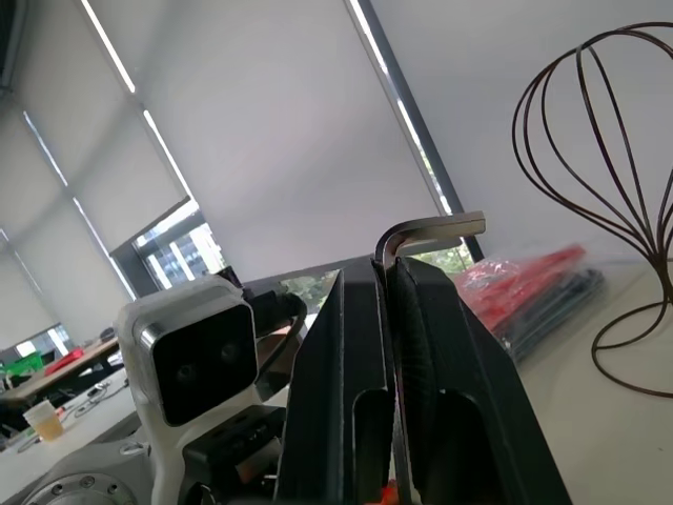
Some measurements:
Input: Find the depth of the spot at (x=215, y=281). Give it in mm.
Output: Approximately 171 millimetres.
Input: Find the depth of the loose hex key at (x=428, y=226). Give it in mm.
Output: Approximately 99 millimetres.
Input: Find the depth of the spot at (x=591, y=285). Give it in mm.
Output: Approximately 523 millimetres.
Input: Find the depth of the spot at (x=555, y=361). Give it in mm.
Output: Approximately 438 millimetres.
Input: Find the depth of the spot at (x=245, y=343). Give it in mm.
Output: Approximately 172 millimetres.
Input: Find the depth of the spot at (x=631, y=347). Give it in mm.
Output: Approximately 402 millimetres.
